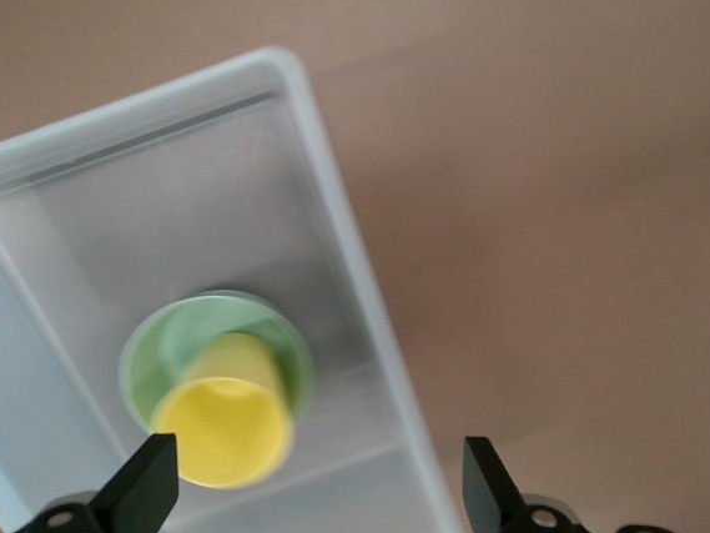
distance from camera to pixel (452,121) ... 0.337 m
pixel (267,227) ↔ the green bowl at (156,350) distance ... 0.123 m
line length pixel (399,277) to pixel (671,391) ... 0.275 m
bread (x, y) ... bread not visible
